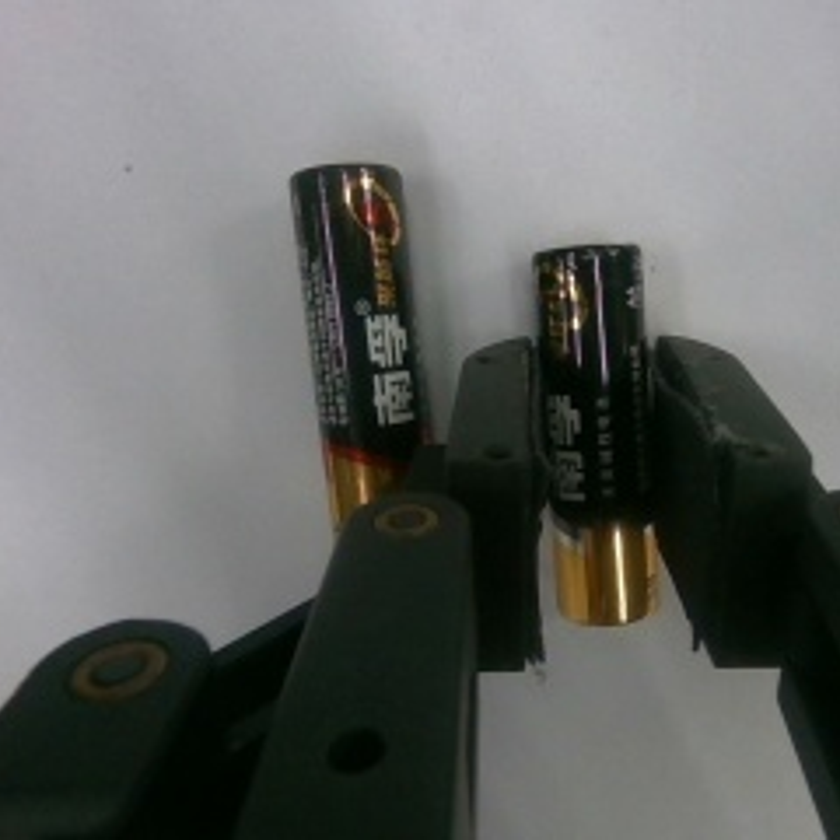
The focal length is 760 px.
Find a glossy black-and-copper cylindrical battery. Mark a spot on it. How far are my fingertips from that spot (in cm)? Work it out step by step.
Where the fingertips would meet: at (598, 464), depth ≈ 11.2 cm
Glossy black-and-copper cylindrical battery: at (593, 327), depth ≈ 8.7 cm
Ahead = object depth - fingertip depth = 8.7 - 11.2 = -2.5 cm
Right of the fingertips ≈ -0.3 cm
Down from the fingertips ≈ -1.7 cm
Distance = √(ahead² + right² + down²) = √((-2.5)² + (-0.3)² + (-1.7)²) = 3.0 cm
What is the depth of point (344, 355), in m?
0.094
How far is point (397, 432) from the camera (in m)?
0.096
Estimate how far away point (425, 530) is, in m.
0.066
